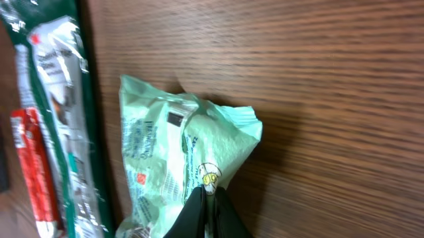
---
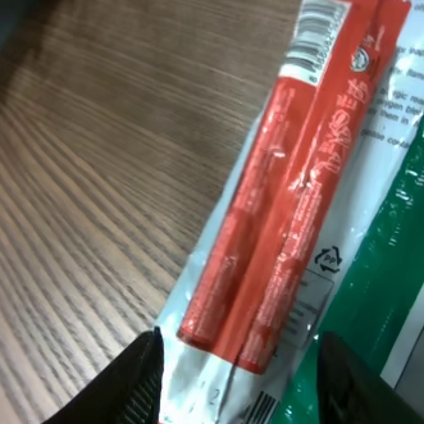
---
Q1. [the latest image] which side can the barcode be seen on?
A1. Right

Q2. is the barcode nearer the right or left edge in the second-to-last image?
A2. Left

